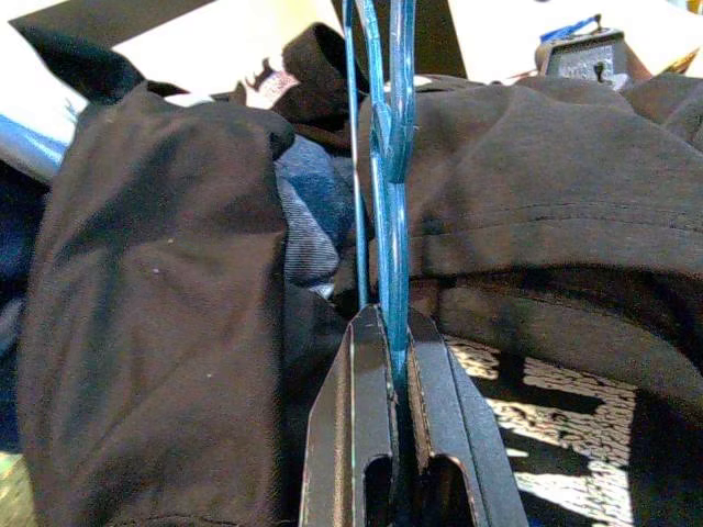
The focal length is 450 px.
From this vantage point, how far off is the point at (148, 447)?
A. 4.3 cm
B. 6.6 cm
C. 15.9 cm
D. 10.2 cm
D
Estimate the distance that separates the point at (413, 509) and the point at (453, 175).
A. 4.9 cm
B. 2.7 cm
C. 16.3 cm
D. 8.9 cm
D
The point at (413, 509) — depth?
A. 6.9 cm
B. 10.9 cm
A
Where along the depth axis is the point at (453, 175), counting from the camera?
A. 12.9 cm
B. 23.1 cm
A
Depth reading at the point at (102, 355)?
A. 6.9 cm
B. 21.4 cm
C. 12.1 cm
C
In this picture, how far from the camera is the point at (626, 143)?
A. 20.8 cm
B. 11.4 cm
B
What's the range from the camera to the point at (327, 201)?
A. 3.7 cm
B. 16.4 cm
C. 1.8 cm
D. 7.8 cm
B
